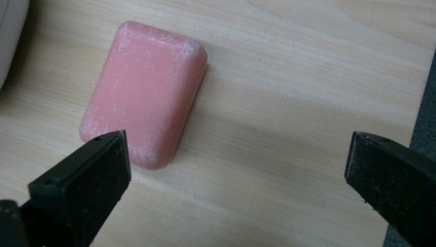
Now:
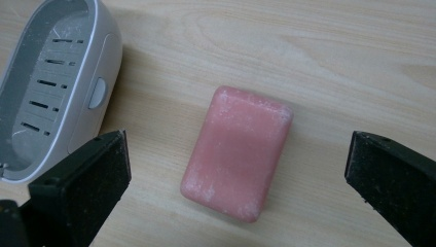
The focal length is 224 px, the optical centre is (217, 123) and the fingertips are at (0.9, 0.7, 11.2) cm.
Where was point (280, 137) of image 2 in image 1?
[181, 73]
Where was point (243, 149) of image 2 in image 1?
[141, 87]
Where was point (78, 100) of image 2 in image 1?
out of view
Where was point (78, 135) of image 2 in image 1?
out of view
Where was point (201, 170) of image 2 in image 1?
[96, 111]
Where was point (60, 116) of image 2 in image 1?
out of view
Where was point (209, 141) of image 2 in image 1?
[106, 80]
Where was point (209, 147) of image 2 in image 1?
[106, 86]
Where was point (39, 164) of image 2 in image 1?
out of view
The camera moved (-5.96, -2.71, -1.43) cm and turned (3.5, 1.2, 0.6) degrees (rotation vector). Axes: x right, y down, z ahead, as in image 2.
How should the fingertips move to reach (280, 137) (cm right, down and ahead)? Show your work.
Same point in image 1: (181, 73)
Lens distortion: small
Corrected for the turn = (181, 73) rotated by (-3.5, -1.2, -0.6) degrees = (176, 87)
Disparity in x = 176 - 280 = -104 px
Pixels from centre = 176 - 217 = -41 px
Depth = (focal length * move right - pixels from centre * move ahead) / disparity = (224 * (-5.96) - (-41) * (-1.43)) / (-104) = (-1335.04 - 58.63) / (-104) = -1393.67 / (-104) = 13.4 cm
Right of the camera = (x - centre x) * depth / focal length = (280 - 217) * 13.4 / 224 = 3.8 cm
Down from the camera = (y - centre y) * depth / focal length = (137 - 123) * 13.4 / 224 = 0.8 cm
From the fingertips = (right, down, depth) - fingertips = (3.8, 0.8, 13.4) - (0.9, 0.7, 11.2) = (2.9, 0.1, 2.2) cm
Between the fingers? no
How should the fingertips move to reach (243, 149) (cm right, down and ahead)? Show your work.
Same point in image 1: (141, 87)
Lens distortion: small
Corrected for the turn = (141, 87) rotated by (-3.5, -1.2, -0.6) degrees = (136, 102)
Disparity in x = 136 - 243 = -107 px
Pixels from centre = 136 - 217 = -81 px
Depth = (focal length * move right - pixels from centre * move ahead) / disparity = (224 * (-5.96) - (-81) * (-1.43)) / (-107) = (-1335.04 - 115.83) / (-107) = -1450.87 / (-107) = 13.6 cm
Right of the camera = (x - centre x) * depth / focal length = (243 - 217) * 13.6 / 224 = 1.6 cm
Down from the camera = (y - centre y) * depth / focal length = (149 - 123) * 13.6 / 224 = 1.6 cm
From the fingertips = (right, down, depth) - fingertips = (1.6, 1.6, 13.6) - (0.9, 0.7, 11.2) = (0.7, 0.9, 2.4) cm
Between the fingers? no
